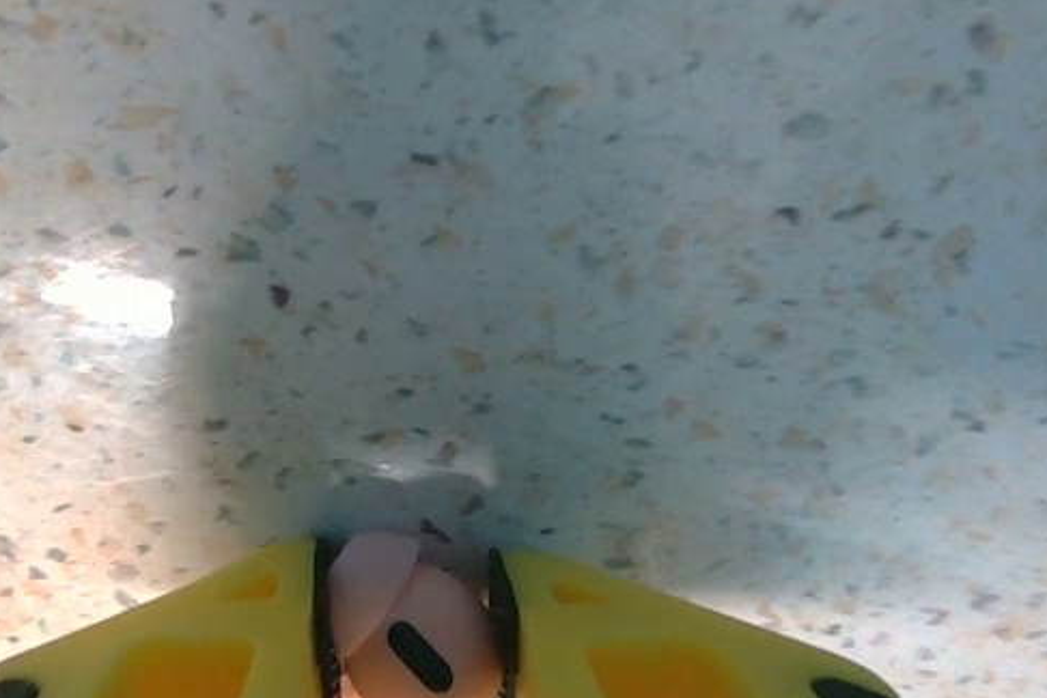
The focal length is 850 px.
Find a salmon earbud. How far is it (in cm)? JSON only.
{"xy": [408, 632], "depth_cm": 7.9}
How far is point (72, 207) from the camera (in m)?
0.076
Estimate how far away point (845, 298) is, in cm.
7.9
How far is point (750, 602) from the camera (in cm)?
9.5
